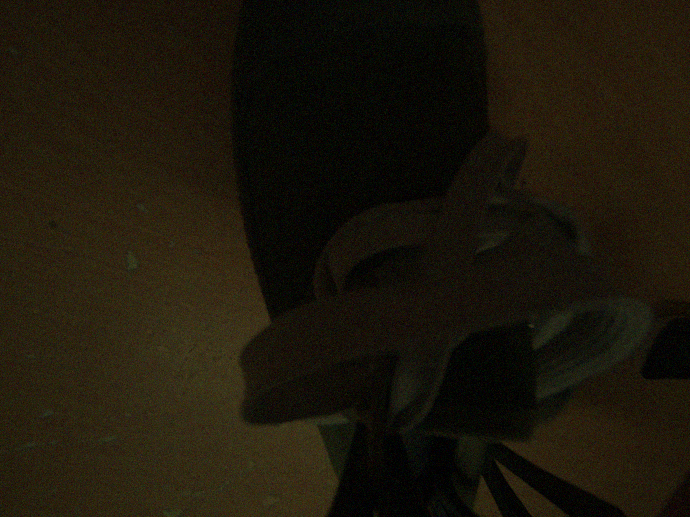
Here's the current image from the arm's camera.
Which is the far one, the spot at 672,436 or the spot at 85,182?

The spot at 672,436

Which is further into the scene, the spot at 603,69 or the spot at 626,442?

The spot at 626,442

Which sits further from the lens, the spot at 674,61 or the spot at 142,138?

The spot at 674,61

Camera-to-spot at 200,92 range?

11.1 cm

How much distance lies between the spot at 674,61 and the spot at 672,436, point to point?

46.3 cm

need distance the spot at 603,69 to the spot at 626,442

39.5 cm

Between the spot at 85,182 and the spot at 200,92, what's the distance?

5.0 cm

